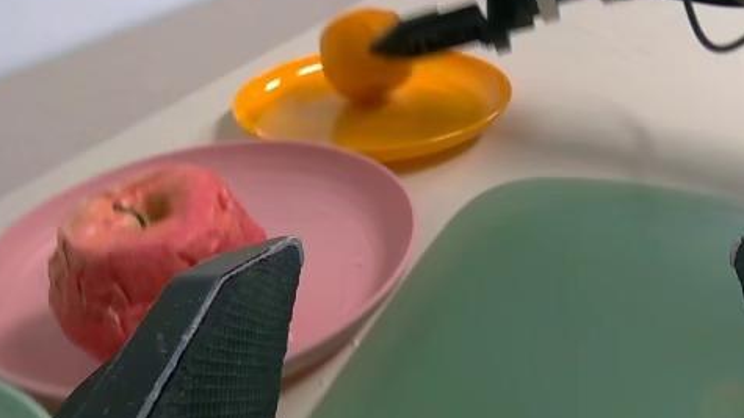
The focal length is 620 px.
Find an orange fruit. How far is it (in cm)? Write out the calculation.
Location: (362, 75)
Endpoints: (351, 11), (377, 101)
Size in the image = √((377 - 351)² + (101 - 11)²) = 94 px
Real size ≈ 6.7 cm
Depth = focal length · real size / size in the image = 620 · 6.7 / 94 = 44.2 cm
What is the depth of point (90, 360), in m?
0.242
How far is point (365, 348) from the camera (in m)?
0.251
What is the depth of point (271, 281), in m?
0.090
